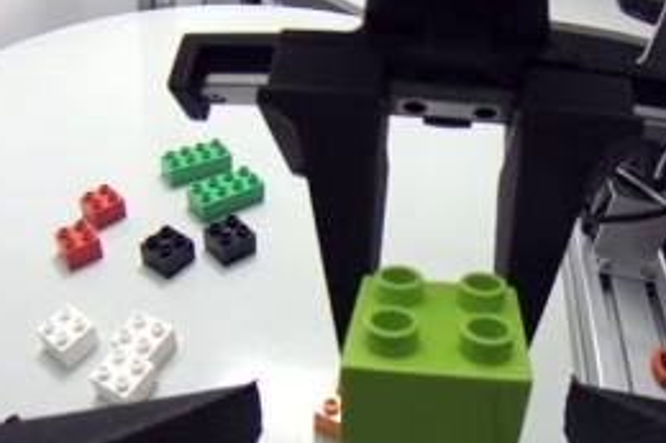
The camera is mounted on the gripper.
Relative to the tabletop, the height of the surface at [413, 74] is 245 millimeters.
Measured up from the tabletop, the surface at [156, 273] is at 0 millimeters.
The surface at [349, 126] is 240 millimeters above the tabletop.
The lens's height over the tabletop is 305 millimeters.
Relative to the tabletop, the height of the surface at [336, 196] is 227 millimeters.
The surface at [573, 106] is 253 millimeters above the tabletop.
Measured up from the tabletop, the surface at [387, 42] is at 254 millimeters.
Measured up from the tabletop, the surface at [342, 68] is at 249 millimeters.
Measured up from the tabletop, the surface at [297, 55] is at 250 millimeters.
